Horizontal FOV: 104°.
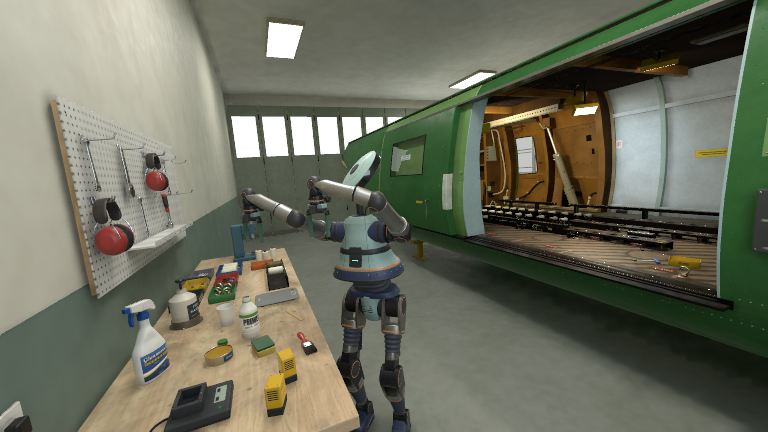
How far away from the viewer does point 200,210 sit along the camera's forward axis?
2928 mm

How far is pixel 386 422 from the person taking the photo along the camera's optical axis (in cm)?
187.0

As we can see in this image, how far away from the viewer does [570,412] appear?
1843 mm

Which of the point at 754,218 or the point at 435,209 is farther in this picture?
the point at 435,209

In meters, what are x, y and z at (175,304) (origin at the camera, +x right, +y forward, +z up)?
(-0.936, 1.349, -0.397)

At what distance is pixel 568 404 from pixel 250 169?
8.529 meters

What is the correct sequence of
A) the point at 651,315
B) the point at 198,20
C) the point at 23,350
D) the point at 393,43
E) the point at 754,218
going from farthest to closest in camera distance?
the point at 393,43 → the point at 198,20 → the point at 651,315 → the point at 754,218 → the point at 23,350

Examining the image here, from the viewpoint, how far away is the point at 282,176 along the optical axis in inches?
345.04

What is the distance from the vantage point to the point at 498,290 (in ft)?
12.281

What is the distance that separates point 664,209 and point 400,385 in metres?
3.651

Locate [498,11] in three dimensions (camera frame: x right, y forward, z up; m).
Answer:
(1.847, 4.848, 3.299)

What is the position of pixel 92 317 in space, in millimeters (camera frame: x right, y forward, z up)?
(-920, 949, -320)

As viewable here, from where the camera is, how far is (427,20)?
4.967 metres

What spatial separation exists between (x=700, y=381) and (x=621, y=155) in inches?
119.20

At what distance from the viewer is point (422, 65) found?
7036 mm

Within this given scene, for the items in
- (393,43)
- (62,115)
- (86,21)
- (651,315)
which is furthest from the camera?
(393,43)

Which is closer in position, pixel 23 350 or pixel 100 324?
pixel 23 350

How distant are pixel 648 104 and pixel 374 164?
4.090 metres

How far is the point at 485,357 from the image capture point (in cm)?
243.9

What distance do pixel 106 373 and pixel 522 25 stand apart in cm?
681.8

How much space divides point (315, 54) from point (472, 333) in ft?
18.971

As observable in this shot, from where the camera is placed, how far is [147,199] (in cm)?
148.1

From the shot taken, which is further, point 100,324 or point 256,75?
point 256,75
